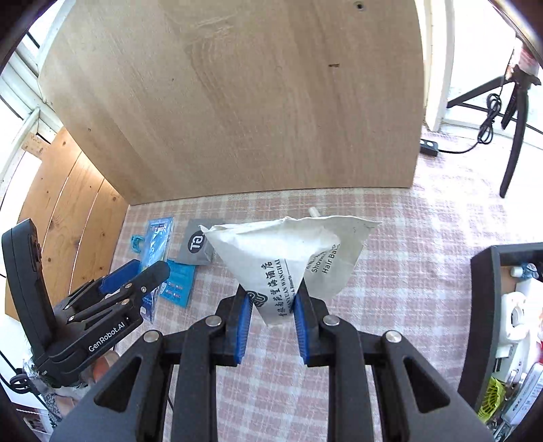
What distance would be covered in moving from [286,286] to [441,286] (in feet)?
0.64

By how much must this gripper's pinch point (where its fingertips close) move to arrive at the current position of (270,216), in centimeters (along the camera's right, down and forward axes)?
(-0.3, -4.8, 14.2)

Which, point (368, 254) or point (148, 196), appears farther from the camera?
point (148, 196)

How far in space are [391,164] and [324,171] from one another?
0.08 metres

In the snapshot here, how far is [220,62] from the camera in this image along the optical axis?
15.0 cm

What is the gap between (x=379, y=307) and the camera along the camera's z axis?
184 mm

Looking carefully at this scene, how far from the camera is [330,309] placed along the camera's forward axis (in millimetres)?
202

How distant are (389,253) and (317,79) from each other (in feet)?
0.63

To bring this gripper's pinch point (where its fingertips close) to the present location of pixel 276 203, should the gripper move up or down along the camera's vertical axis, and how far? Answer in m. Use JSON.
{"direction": "up", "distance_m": 0.065}

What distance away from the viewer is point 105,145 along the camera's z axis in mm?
261

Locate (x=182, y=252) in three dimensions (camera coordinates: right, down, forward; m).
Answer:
(-0.133, 0.041, 0.289)

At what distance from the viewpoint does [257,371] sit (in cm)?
19.5

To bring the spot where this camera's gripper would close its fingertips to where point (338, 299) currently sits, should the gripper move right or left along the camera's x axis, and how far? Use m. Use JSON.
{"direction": "right", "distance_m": 0.069}

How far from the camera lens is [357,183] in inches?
9.71

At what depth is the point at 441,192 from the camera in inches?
7.92

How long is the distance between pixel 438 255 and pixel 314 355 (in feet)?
0.68

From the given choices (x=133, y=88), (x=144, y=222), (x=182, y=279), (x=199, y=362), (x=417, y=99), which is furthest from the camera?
(x=144, y=222)

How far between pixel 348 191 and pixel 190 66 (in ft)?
0.77

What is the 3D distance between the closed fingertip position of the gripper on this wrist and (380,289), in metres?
0.13

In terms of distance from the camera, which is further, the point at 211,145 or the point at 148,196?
the point at 148,196

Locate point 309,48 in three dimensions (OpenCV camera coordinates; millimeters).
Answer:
(31, -151, 129)

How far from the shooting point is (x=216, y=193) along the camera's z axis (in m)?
0.32

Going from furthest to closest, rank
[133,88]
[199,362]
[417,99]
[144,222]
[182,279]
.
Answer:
[144,222] → [182,279] → [133,88] → [417,99] → [199,362]

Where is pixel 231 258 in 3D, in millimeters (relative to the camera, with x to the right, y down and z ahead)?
(-18, 15, 89)

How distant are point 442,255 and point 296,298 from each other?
0.20m

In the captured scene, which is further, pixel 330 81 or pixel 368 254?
pixel 368 254

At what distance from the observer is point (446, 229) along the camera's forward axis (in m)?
0.18
